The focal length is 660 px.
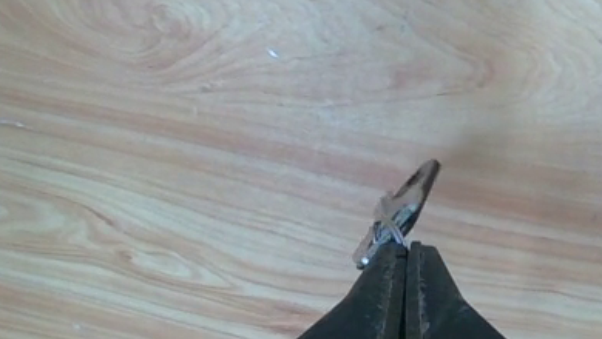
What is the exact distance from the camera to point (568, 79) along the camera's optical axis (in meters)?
0.20

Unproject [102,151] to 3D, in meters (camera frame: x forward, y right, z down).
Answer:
(0.260, -0.072, -0.006)

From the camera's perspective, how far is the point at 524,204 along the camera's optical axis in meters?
0.21

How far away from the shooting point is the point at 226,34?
0.764ft

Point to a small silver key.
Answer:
(400, 210)

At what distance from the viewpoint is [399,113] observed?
21.9 centimetres

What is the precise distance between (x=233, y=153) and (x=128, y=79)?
0.151ft

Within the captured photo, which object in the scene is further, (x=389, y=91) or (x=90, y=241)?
(x=90, y=241)

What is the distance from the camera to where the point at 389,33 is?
0.701 feet

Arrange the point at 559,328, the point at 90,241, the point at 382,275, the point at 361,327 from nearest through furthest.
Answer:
the point at 361,327 < the point at 382,275 < the point at 559,328 < the point at 90,241

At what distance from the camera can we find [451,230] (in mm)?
222

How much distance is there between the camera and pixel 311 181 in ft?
0.77

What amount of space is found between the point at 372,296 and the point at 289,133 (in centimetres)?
13.1

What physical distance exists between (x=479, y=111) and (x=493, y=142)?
1.1cm

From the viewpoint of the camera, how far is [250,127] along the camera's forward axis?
0.779 feet

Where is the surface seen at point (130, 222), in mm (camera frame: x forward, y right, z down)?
(263, -63, 20)

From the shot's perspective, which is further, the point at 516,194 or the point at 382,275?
the point at 516,194

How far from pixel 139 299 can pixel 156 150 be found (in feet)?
0.20
